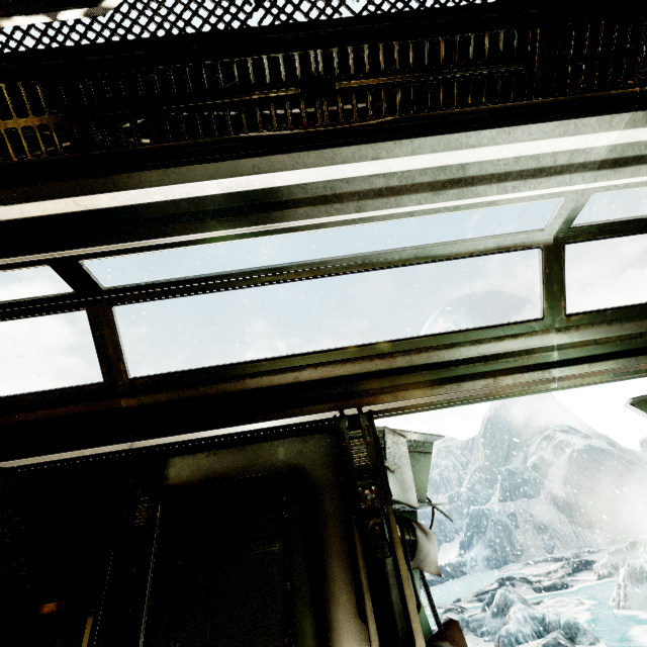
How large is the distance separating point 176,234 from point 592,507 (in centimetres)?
4998

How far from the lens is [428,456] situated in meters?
3.43

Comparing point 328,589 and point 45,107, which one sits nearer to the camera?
point 45,107

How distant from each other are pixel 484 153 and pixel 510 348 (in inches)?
61.7

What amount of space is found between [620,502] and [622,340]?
47.3 meters

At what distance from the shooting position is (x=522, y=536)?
3688 centimetres

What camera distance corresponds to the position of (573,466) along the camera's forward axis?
40.5m

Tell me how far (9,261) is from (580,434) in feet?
209

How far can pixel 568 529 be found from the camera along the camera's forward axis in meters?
34.8

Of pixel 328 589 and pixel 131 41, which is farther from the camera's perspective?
pixel 328 589

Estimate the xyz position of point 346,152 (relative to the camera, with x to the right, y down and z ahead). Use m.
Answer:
(0.13, -0.97, 1.83)

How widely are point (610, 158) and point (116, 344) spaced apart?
3701 millimetres

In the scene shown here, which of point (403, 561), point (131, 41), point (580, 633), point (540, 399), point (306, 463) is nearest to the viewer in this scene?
point (131, 41)

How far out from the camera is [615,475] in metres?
37.2

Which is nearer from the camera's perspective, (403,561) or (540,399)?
(403,561)

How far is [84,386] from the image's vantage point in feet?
8.36

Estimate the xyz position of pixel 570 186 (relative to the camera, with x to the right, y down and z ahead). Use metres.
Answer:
(1.71, -0.95, 2.23)

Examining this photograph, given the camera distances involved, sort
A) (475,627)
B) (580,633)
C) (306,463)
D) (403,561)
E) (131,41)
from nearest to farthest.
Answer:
(131,41) → (403,561) → (306,463) → (580,633) → (475,627)

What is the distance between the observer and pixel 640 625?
10961 mm

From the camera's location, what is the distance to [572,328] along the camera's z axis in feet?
8.94

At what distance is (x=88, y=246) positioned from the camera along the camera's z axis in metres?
2.08

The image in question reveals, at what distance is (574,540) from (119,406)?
46.5 metres

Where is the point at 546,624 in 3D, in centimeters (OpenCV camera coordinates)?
(705, 951, 1023)
